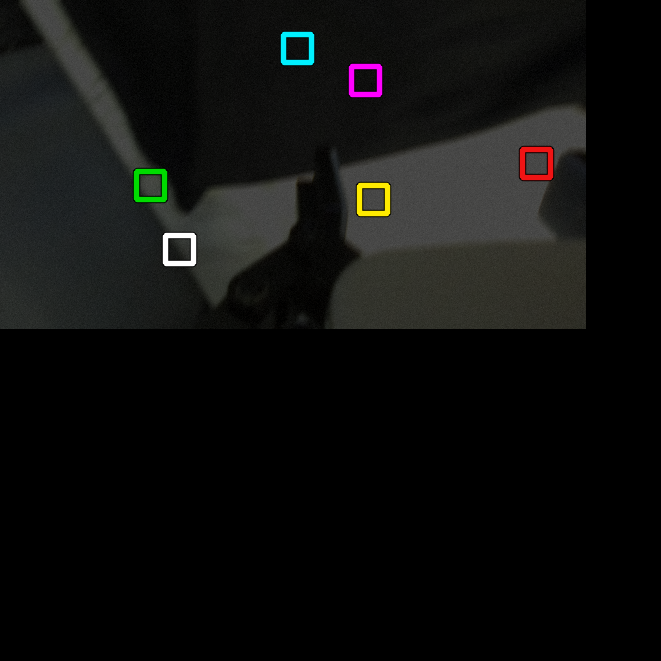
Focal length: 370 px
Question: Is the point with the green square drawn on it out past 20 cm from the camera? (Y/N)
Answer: Y.

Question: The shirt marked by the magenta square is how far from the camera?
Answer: Roughly 29.4 cm.

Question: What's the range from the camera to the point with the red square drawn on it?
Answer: Roughly 28.7 cm.

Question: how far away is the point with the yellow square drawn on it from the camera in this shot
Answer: Roughly 36.0 cm.

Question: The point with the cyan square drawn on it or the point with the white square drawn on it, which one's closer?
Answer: The point with the cyan square drawn on it.

